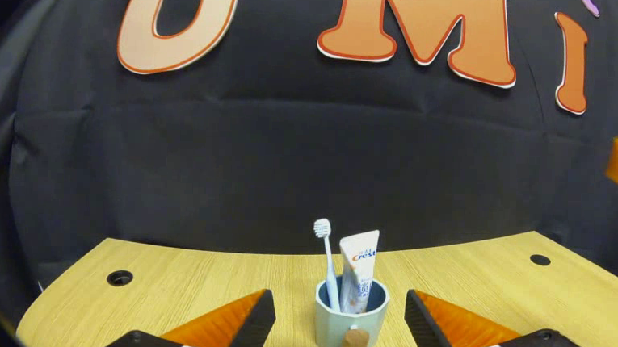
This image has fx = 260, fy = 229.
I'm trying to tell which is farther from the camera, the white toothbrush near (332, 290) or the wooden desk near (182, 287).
The wooden desk
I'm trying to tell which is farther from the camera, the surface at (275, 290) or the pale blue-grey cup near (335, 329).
The surface at (275, 290)
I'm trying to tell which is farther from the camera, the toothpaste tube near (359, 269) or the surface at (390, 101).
The surface at (390, 101)
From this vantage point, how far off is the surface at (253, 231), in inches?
18.8in
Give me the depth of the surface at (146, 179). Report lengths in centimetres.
44.4cm
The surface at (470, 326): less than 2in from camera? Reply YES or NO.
NO
